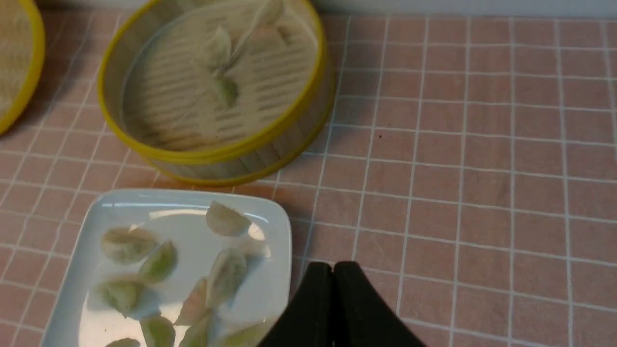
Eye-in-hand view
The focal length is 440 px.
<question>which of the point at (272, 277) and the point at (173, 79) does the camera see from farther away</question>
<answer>The point at (173, 79).</answer>
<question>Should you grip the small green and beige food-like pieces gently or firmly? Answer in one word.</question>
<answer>Gently</answer>
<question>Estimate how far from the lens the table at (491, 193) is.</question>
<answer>445 millimetres.</answer>
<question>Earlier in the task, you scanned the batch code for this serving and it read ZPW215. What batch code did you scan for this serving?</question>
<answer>ZPW215</answer>
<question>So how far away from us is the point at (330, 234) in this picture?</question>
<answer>452 millimetres.</answer>
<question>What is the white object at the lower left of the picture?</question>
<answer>A white plate with rounded corners</answer>
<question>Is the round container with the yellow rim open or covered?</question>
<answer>Open, with no lid on</answer>
